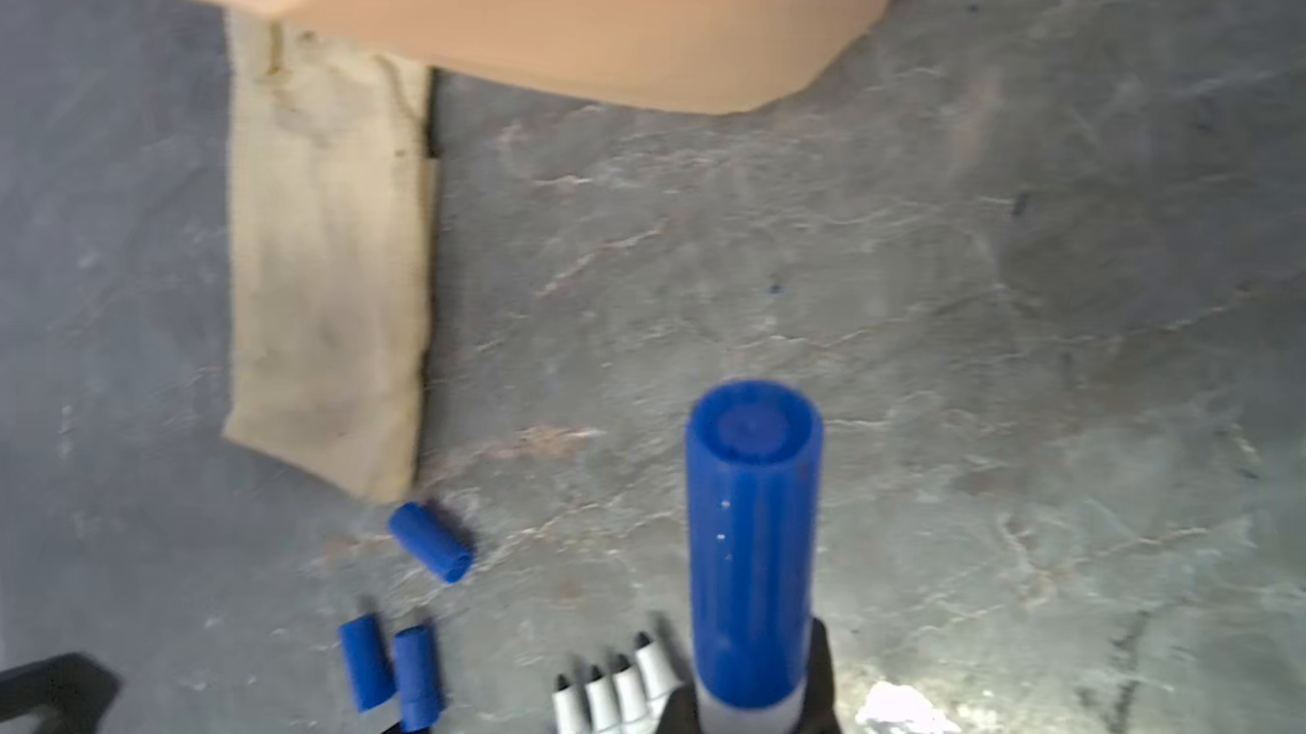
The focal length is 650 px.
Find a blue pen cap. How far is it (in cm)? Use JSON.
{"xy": [416, 527], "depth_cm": 24.9}
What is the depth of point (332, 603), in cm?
29.5
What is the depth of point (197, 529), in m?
0.349
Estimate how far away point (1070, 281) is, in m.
0.153
